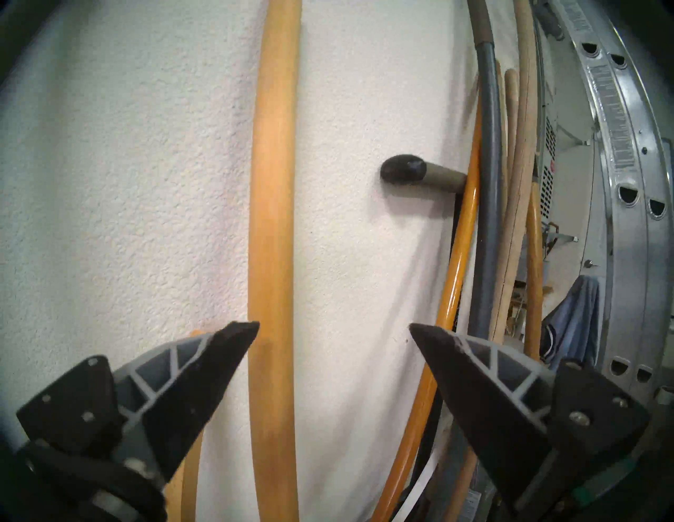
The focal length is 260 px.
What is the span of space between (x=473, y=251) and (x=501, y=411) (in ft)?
1.216

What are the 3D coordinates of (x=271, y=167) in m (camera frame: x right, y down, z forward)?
(-0.041, -0.060, 0.163)

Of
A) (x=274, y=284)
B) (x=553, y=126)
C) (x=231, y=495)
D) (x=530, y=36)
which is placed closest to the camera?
(x=274, y=284)

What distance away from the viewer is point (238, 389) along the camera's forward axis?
0.833 feet

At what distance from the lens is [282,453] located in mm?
155

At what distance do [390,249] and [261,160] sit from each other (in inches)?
9.78

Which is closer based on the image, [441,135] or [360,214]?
[360,214]

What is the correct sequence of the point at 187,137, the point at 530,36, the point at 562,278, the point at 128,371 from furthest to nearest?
the point at 562,278 > the point at 530,36 > the point at 187,137 > the point at 128,371

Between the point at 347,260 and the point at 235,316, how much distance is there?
14.7 cm

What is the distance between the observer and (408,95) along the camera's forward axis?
332mm

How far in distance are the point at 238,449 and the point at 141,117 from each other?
1.123ft

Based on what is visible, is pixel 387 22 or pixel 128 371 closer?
pixel 128 371

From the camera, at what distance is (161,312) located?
0.196 m

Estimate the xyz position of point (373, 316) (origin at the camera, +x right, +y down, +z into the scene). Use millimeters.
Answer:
(57, 84, 374)

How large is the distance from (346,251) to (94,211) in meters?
0.246

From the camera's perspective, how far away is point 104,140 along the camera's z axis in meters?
0.147

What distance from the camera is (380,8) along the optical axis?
0.271m

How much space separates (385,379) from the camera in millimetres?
431

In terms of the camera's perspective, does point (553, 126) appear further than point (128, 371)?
Yes

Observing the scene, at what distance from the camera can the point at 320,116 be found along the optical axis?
0.835 feet

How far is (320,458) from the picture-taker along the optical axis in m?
0.365

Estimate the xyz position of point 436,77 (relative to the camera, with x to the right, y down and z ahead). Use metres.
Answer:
(0.159, -0.285, 0.363)

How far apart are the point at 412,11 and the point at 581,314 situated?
3.353 ft
